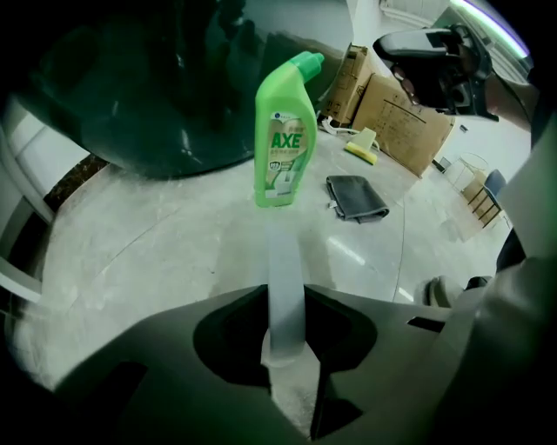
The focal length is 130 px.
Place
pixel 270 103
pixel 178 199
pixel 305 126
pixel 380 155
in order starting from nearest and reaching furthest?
pixel 270 103, pixel 305 126, pixel 178 199, pixel 380 155

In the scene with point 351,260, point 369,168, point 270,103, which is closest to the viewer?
point 270,103

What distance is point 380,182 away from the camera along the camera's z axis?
379 millimetres

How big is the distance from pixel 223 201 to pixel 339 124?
0.826 metres

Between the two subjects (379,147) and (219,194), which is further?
(379,147)

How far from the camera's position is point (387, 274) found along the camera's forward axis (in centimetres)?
18.2

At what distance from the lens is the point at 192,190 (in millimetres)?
238

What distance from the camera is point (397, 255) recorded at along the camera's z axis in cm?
20.8

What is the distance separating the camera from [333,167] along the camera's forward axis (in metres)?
0.375

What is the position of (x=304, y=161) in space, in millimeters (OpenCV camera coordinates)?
(36, -87, 175)

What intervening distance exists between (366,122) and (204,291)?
3.556 feet

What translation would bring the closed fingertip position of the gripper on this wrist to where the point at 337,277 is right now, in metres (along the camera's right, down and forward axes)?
(0.077, 0.027, 0.064)

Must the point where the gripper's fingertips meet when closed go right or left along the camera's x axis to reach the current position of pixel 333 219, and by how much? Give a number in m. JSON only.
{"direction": "right", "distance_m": 0.097}

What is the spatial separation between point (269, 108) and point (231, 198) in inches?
6.54

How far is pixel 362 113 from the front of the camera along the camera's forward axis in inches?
23.87

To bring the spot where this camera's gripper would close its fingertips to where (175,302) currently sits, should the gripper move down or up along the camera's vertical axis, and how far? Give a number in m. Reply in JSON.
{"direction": "down", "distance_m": 0.047}

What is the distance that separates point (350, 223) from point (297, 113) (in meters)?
0.209

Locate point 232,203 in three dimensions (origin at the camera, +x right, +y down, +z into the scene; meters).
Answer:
(-0.084, -0.034, 0.229)

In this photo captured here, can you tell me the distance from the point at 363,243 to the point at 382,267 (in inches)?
2.16

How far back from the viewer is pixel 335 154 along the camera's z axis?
44.3 centimetres

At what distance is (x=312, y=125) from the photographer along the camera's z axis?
0.439ft

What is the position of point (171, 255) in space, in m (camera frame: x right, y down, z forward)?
(-0.158, 0.048, 0.158)

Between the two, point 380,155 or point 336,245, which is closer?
point 336,245

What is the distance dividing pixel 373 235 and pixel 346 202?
8.6 centimetres

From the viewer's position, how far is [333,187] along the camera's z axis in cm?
27.3

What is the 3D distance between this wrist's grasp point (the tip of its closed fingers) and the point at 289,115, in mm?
172
